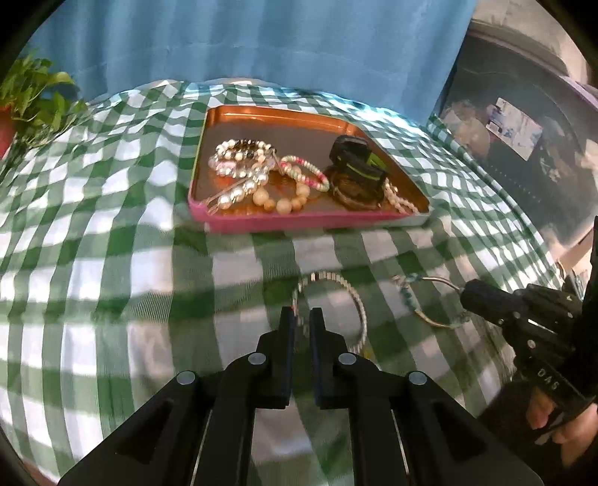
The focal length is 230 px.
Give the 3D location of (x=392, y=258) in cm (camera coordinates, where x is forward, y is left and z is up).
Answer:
(18.7, -7.9, -0.5)

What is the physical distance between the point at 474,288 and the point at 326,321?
4.51 inches

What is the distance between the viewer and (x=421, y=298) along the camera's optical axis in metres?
0.17

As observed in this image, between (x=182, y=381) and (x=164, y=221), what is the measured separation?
0.421ft

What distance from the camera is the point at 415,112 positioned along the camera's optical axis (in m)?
0.50

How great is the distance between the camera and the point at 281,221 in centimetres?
16.9

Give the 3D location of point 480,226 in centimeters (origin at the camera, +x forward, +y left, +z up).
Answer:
(28.6, -29.1, 4.3)

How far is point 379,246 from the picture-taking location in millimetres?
190

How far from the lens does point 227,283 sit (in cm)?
13.8

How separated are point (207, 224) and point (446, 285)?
214mm

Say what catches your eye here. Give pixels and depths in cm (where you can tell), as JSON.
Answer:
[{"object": "checked cloth", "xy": [112, 269], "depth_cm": 12.0}, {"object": "silver bracelet", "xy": [359, 303]}, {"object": "tray", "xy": [299, 225], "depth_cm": 17.8}]

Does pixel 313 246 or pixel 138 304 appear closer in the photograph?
pixel 138 304

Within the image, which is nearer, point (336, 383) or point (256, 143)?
point (336, 383)

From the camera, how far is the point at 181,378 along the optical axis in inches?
2.53

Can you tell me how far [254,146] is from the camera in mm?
247

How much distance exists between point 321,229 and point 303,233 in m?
0.02

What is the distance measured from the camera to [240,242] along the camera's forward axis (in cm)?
15.9

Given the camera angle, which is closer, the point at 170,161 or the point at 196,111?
the point at 170,161
